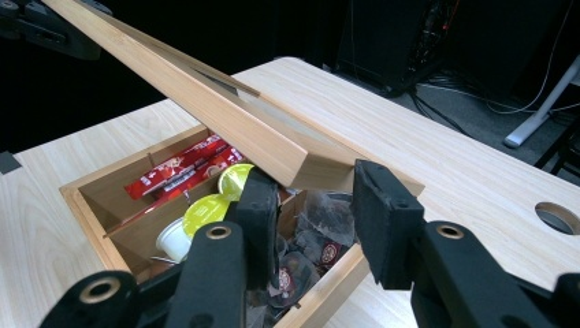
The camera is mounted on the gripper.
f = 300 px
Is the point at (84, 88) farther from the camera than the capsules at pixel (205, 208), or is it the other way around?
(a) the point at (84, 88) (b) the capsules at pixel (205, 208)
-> a
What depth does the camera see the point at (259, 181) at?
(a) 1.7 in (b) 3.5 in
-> b
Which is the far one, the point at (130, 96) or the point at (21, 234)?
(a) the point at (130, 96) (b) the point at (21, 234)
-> a
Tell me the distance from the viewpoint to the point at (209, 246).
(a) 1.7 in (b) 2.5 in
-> b
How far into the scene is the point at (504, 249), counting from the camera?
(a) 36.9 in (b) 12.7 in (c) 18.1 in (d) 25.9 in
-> b
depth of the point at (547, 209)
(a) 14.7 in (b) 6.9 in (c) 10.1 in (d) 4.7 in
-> a
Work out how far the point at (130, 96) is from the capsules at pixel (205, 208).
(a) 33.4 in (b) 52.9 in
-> a
